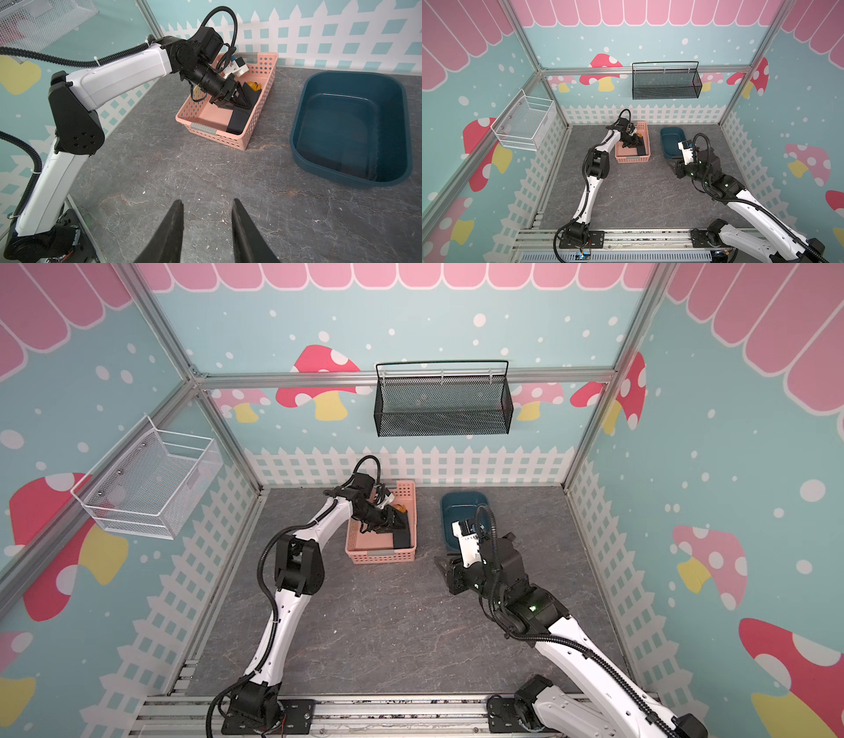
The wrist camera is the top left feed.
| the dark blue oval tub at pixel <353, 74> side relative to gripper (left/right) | Right |
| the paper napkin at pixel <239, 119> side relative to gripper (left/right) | Right |
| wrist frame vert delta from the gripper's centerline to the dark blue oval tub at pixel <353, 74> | Up 3.6 centimetres |
